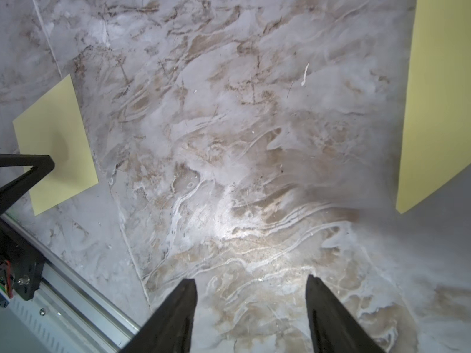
1. What's the forward offset of the yellow paper located at x=48, y=126 from the fingertips along the tool axis?
Options: 102.2 cm | 222.4 cm | 46.9 cm | 21.6 cm
21.6 cm
2. In which direction and by how much should the end effector translate sideways to align with the yellow paper located at x=48, y=126?
Options: 29.2 cm left | 29.2 cm right
29.2 cm left
3. In the image seen by the wrist camera, must the arm shift upward or downward to aim at the yellow paper located at x=48, y=126?
Options: up | down
up
